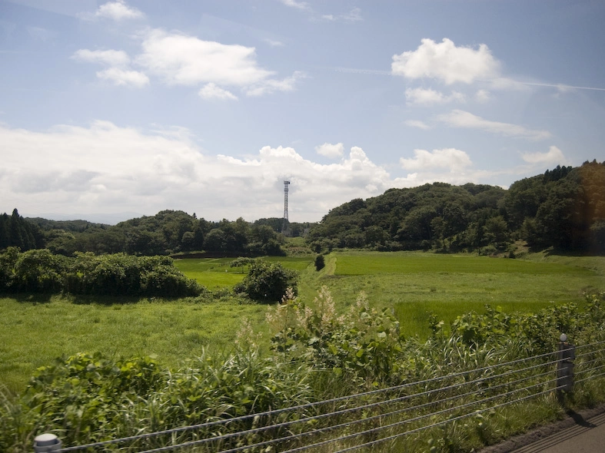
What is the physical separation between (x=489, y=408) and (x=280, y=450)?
2.45 meters

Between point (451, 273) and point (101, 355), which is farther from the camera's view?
point (451, 273)

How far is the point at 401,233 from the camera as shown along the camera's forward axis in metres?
71.3

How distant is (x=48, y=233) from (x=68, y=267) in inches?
506

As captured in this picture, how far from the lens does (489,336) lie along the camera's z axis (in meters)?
6.52

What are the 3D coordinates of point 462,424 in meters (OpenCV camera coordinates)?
(1.70, 2.10, 4.34)

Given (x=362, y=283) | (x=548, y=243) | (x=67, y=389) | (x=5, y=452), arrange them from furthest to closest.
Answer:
(x=548, y=243) > (x=362, y=283) > (x=67, y=389) > (x=5, y=452)

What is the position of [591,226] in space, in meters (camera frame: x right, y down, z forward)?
(23.95, -0.02, 33.52)

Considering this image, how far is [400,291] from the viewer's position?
2156 cm

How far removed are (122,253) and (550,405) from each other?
2898cm

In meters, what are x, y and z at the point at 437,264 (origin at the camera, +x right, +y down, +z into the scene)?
(12.46, 3.51, 37.69)

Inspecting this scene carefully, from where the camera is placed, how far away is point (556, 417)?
4844 mm

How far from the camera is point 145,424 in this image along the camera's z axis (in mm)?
3568

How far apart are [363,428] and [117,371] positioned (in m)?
2.53

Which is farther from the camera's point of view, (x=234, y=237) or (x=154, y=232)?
(x=234, y=237)

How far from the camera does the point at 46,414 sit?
3.33 meters

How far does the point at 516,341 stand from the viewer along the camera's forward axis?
636cm

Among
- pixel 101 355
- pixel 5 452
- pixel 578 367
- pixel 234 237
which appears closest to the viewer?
pixel 5 452

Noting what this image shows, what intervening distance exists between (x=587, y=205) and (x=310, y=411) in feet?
131

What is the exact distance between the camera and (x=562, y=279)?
79.5ft

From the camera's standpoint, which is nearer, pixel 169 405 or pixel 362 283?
pixel 169 405

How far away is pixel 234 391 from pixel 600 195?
126ft

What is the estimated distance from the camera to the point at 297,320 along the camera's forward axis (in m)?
5.72
